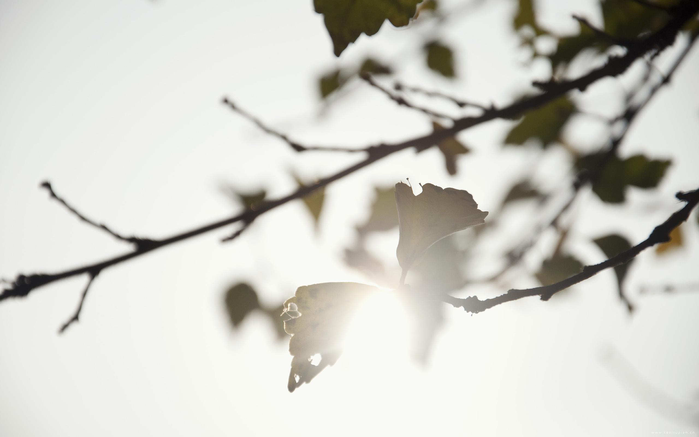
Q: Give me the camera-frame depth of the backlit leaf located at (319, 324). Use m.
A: 0.179
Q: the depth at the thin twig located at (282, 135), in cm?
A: 21.3
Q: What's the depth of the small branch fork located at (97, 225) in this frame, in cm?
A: 18.6
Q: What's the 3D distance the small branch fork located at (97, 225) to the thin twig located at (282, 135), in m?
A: 0.089
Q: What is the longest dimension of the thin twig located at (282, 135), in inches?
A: 2.9
